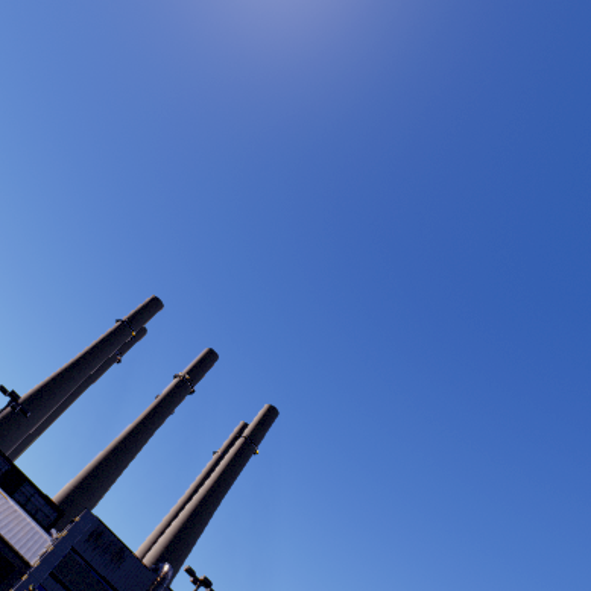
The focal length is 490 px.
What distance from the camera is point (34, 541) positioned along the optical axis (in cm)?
3528

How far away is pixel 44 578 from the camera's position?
3097 centimetres

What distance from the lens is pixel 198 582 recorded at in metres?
28.7

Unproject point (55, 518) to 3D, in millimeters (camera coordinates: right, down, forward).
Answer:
(-21436, 19623, 41345)

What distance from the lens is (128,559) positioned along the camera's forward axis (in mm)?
34017

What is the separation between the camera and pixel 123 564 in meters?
33.7

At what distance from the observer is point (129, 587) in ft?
109

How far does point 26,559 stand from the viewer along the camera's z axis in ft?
105

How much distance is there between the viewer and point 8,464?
1628 inches

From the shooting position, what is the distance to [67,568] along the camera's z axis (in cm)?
3196
